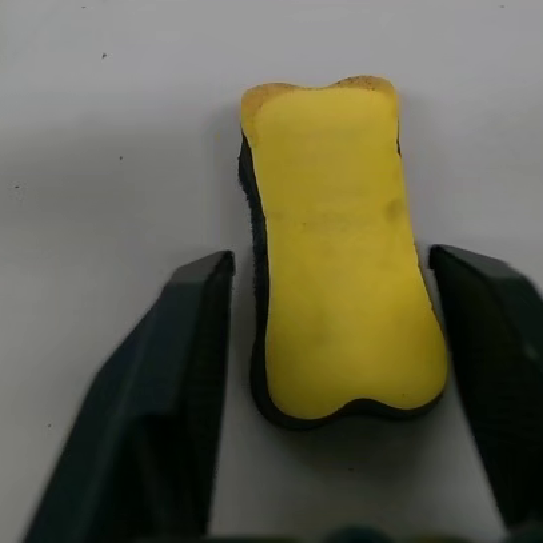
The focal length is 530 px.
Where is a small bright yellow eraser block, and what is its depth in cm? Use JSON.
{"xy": [351, 342], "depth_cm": 8.8}
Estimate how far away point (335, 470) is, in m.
0.10
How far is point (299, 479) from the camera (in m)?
0.10
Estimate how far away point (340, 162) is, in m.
0.10
